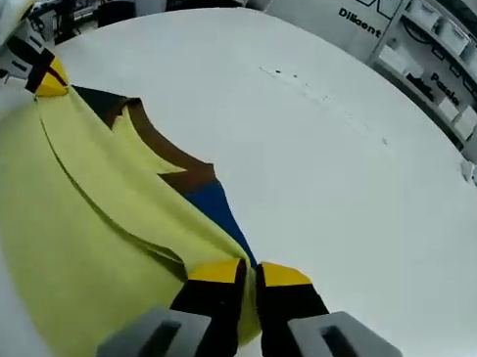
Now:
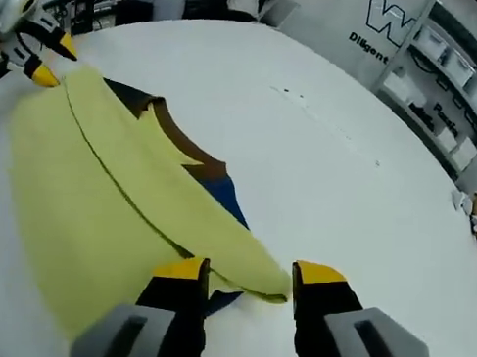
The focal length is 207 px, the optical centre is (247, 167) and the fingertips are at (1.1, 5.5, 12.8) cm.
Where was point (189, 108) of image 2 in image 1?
[172, 104]
